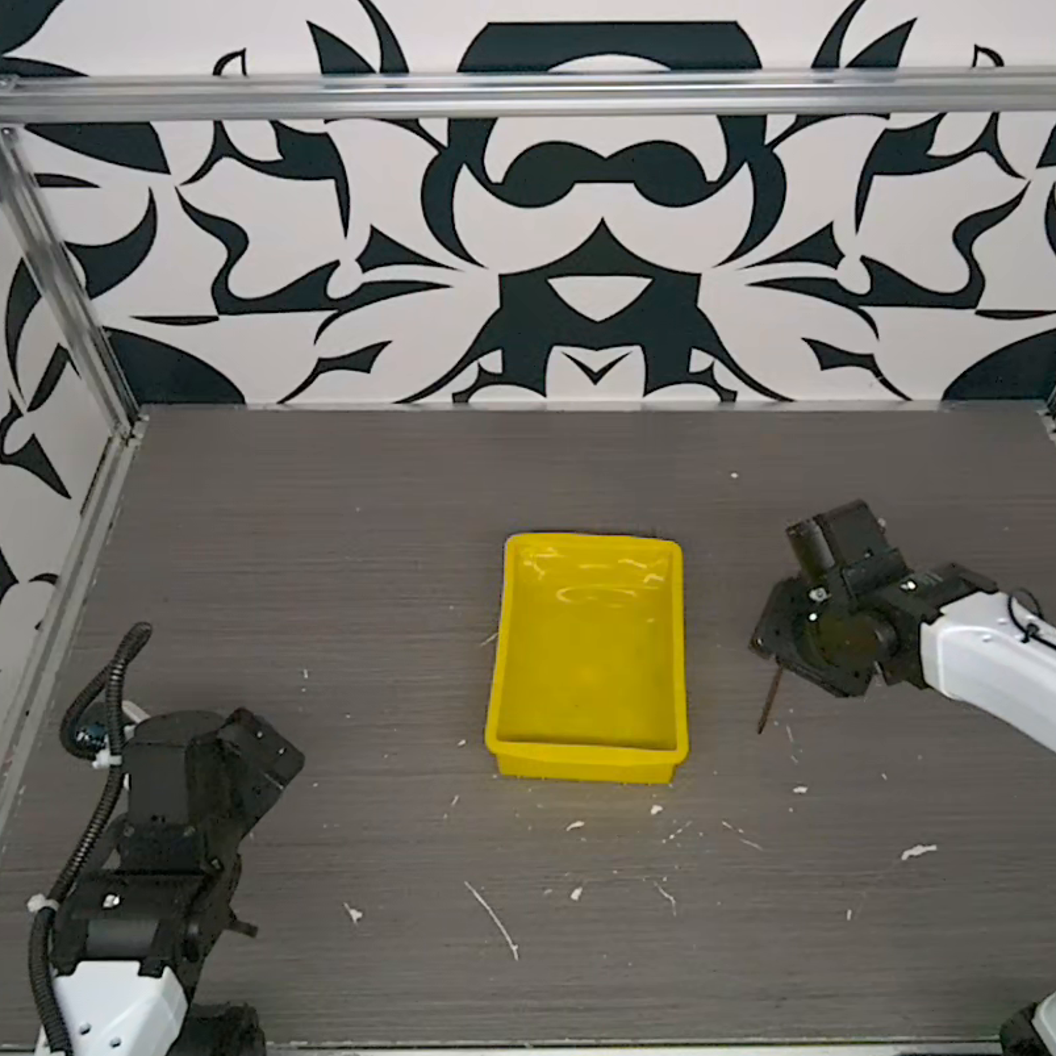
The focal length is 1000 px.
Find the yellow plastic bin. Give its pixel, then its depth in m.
(585, 684), 0.992 m
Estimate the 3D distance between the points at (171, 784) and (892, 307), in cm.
95.2
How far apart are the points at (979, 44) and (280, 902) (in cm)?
101.0
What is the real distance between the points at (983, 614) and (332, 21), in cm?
75.7
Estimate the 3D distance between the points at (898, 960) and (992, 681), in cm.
36.0
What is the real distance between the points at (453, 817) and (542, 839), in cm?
8.4
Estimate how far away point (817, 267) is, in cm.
113.1
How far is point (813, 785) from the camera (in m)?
0.926
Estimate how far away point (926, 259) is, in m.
1.122
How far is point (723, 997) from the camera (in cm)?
81.4
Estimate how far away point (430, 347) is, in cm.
121.3
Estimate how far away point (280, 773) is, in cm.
76.8
